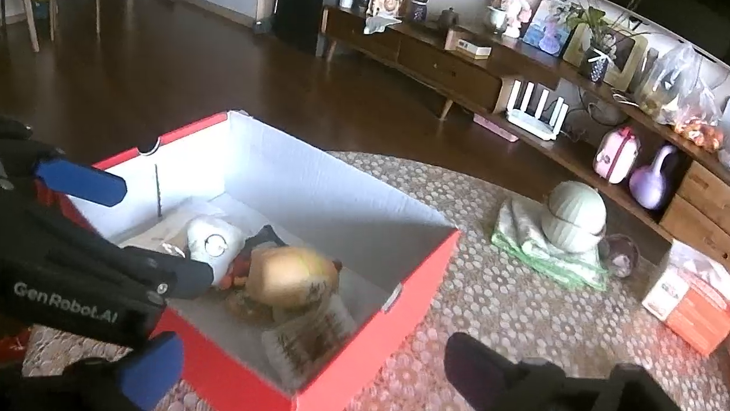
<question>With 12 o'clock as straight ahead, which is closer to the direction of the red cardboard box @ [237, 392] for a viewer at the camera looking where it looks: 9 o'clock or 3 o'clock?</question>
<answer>9 o'clock</answer>
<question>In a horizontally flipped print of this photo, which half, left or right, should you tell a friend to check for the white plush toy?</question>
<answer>right</answer>
